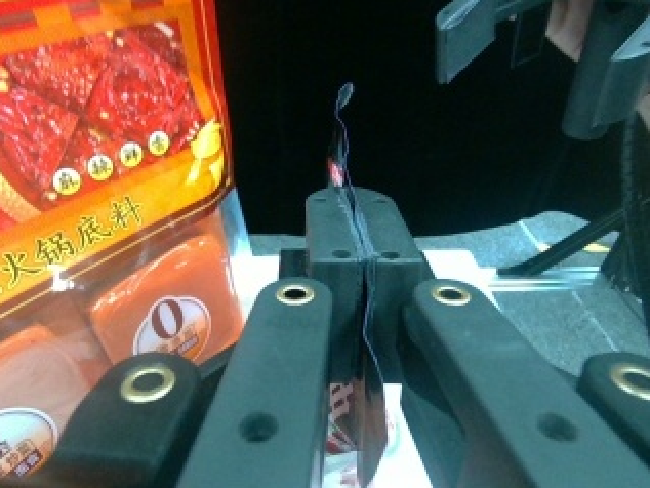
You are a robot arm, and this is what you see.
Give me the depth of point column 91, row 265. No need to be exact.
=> About 15 cm.
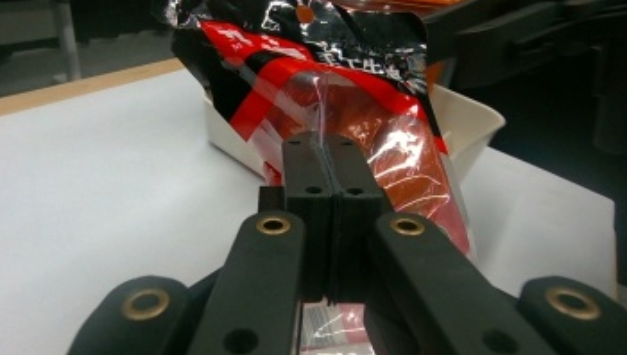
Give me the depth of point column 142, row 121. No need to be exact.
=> About 39 cm.
